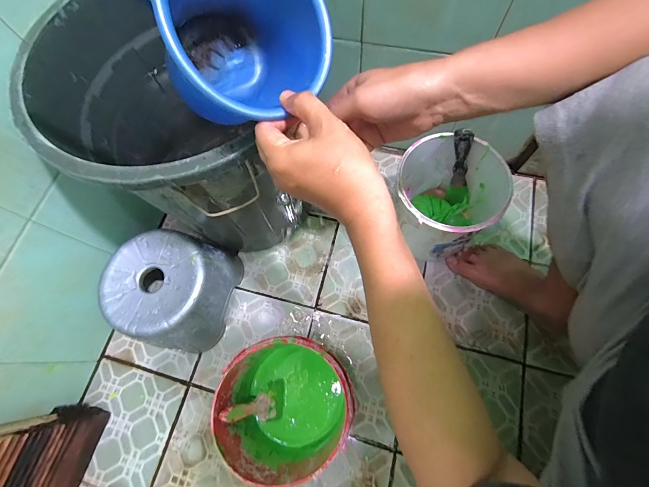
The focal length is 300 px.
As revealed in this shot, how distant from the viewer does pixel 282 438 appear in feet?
1.732

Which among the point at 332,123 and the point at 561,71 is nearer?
the point at 332,123

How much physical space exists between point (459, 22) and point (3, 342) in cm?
81.7

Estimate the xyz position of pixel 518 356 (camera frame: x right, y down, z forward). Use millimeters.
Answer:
(368, 214, 578)

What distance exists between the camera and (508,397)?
0.554 metres

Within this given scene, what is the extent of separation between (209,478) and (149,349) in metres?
0.263

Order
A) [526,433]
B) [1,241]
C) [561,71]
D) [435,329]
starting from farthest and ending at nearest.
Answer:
1. [526,433]
2. [1,241]
3. [561,71]
4. [435,329]

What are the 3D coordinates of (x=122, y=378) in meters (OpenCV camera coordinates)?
(-0.403, 0.270, 0.607)

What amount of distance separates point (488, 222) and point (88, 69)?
0.652m

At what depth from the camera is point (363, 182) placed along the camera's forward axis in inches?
9.02

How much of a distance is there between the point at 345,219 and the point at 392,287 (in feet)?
0.212

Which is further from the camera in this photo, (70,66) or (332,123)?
(70,66)

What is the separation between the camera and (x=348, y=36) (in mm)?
506

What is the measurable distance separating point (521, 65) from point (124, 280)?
0.629 m

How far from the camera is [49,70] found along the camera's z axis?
1.347 ft

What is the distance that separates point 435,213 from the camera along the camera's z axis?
2.008ft

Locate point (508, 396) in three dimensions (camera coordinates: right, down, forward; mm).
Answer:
(335, 277, 554)

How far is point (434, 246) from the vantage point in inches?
22.13

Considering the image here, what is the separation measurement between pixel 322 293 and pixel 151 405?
1.293ft

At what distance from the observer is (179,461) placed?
0.554m

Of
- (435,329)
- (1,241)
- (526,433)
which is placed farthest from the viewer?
(526,433)

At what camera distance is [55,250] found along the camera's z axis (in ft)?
1.600

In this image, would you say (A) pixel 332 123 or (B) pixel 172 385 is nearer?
(A) pixel 332 123
